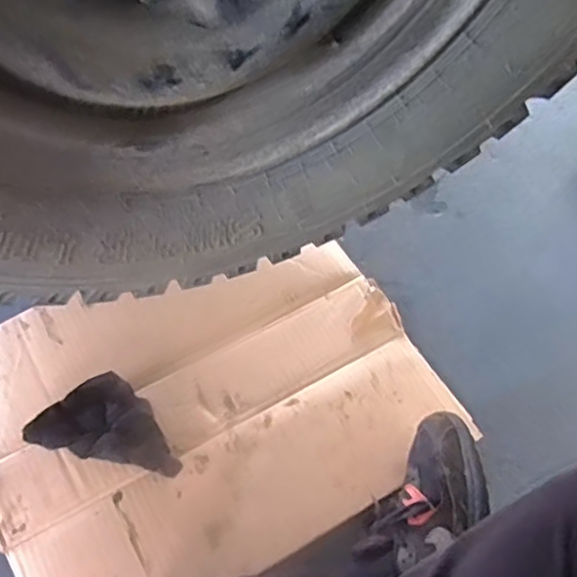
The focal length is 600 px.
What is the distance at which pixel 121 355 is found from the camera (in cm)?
76.6

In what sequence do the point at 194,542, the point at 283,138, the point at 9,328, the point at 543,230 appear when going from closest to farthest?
the point at 283,138
the point at 194,542
the point at 9,328
the point at 543,230

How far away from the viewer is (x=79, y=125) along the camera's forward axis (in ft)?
1.351

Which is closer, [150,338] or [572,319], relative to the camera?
[150,338]

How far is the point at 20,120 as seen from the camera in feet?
1.269

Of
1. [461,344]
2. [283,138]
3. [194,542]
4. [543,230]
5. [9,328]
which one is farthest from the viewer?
[543,230]

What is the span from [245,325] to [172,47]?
455 millimetres

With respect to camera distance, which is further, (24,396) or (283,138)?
(24,396)

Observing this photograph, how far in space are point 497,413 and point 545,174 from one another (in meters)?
0.414

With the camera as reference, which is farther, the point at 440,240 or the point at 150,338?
the point at 440,240

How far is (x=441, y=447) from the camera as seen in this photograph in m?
0.659

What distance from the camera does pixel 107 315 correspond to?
0.783 metres

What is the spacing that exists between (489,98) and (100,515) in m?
0.586

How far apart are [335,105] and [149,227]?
0.553 ft

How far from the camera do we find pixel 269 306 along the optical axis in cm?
82.2

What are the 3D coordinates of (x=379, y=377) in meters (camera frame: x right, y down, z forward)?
(0.119, 0.118, 0.782)

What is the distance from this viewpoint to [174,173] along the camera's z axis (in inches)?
18.01

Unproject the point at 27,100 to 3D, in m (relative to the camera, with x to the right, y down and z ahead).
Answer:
(-0.170, -0.121, 0.391)

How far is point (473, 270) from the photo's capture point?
901 millimetres

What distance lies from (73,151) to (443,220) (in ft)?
2.097

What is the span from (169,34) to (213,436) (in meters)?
0.482

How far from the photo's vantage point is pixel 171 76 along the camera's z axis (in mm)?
404

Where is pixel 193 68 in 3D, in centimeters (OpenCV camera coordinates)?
(-6.4, -14.4, 40.7)
